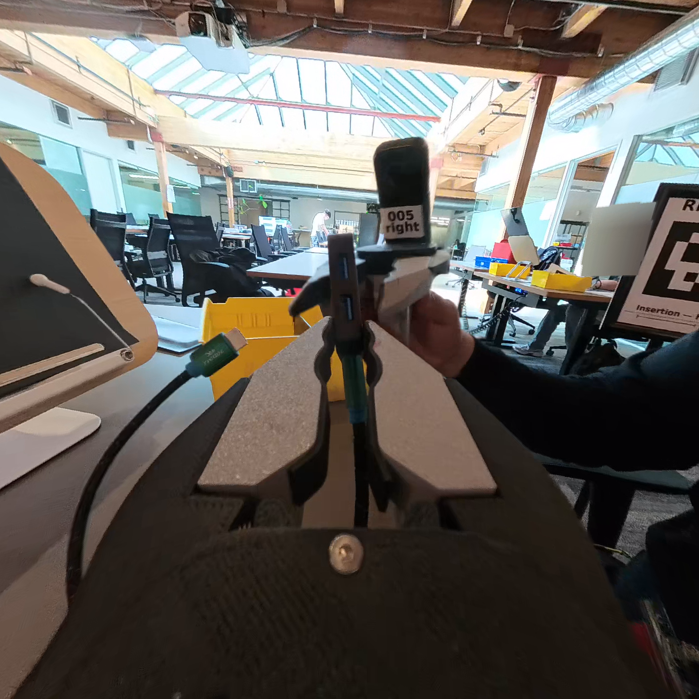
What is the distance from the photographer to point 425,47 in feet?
11.079

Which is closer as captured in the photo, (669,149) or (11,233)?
(11,233)

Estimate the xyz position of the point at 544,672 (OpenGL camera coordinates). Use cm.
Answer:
(2.6, -4.2, -3.8)

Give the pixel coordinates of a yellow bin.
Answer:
[257, 332]

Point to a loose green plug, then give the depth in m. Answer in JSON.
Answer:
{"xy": [217, 353], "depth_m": 0.133}

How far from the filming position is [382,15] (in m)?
3.255

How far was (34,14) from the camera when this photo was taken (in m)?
3.225

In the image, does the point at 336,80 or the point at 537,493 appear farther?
the point at 336,80

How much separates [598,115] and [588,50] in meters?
1.034

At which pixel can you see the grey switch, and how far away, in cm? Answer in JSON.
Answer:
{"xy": [342, 287], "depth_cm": 13.6}

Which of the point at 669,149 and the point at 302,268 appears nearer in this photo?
the point at 302,268

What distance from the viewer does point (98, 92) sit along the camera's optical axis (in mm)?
4873

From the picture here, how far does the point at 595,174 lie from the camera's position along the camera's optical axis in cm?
453.4

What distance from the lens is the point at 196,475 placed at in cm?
6.6

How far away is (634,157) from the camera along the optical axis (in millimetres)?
3746

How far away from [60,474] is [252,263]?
2.302 m

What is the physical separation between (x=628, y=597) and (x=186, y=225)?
2557mm

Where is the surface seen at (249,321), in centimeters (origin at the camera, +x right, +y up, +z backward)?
(-17.1, 4.8, -50.4)

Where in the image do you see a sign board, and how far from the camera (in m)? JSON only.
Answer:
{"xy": [666, 264], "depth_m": 0.627}

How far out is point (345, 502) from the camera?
253 millimetres

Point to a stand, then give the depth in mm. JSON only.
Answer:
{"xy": [56, 302], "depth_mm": 259}

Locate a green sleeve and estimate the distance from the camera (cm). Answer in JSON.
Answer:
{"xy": [355, 382], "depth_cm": 14.1}

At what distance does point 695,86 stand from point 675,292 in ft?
15.046
